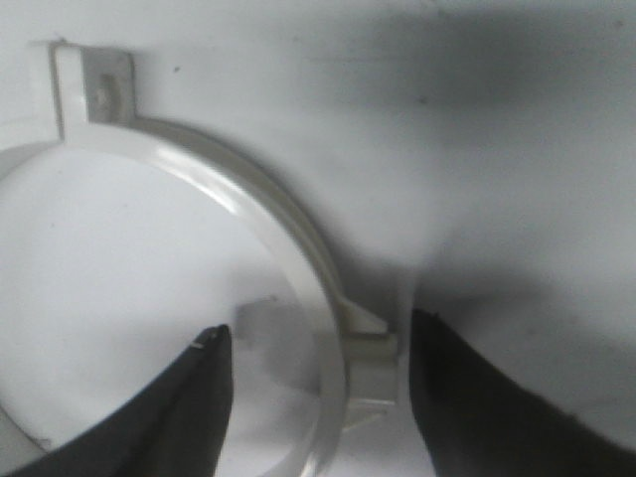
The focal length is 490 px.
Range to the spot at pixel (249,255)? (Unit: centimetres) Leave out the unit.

13.0

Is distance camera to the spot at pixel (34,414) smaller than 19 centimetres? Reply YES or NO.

YES.

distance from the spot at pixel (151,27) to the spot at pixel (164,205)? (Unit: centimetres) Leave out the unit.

4.4

